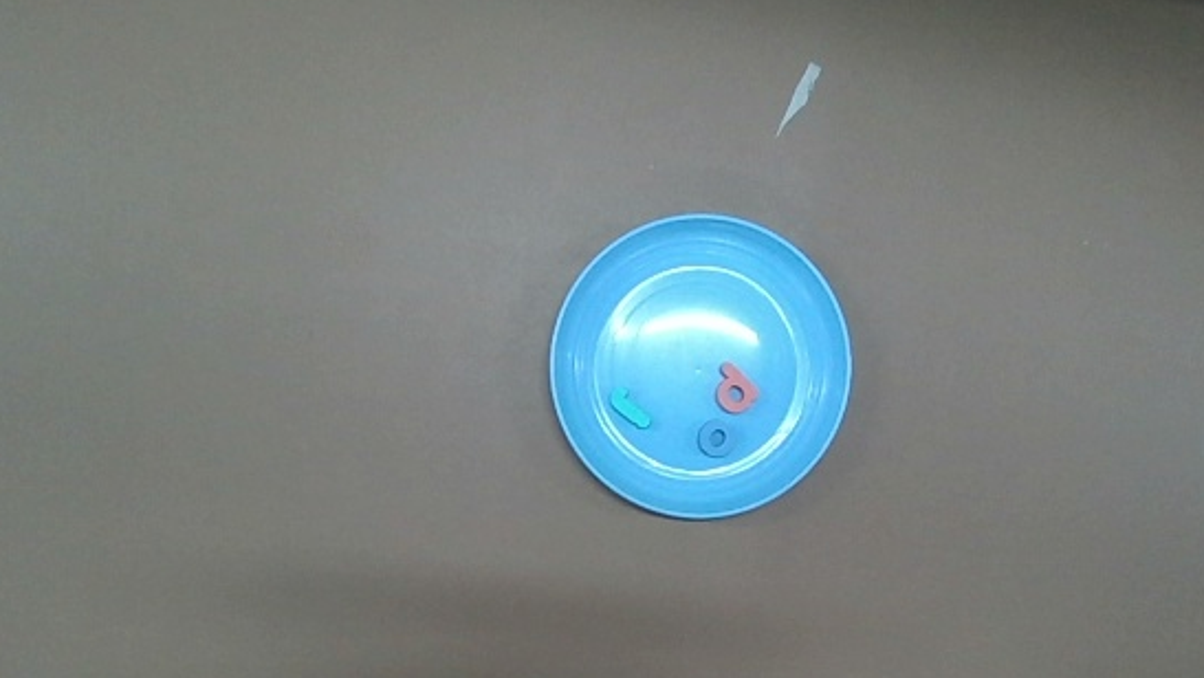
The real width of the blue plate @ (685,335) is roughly 19.9 centimeters.
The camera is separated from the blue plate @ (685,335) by 57.4 centimeters.
